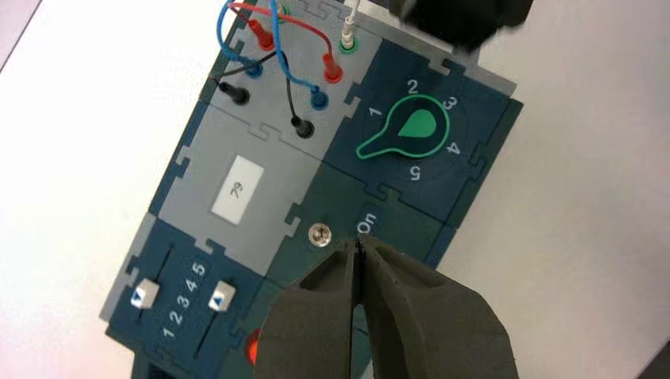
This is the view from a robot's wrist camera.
Input: how far is it the spot at (x=500, y=107) to the top switch at (x=318, y=232)
Use centimetres. Round it.
Output: ~16 cm
Input: Compared with the spot at (x=500, y=107), is the spot at (x=134, y=287) closer to the camera?
Output: No
Input: Give the depth of the top switch at (x=318, y=232) relative to the camera. Use centimetres. Round it.
Output: ~26 cm
Input: Which one is farther, camera-wise: the spot at (x=604, y=197) or the spot at (x=332, y=298)?
Output: The spot at (x=604, y=197)
Input: Could you estimate how far the spot at (x=638, y=205) is from the camera, in centimetres? Round it.
Output: ~31 cm
Input: what depth is the spot at (x=387, y=129) at
Use centimetres. Round it.
Output: ~23 cm
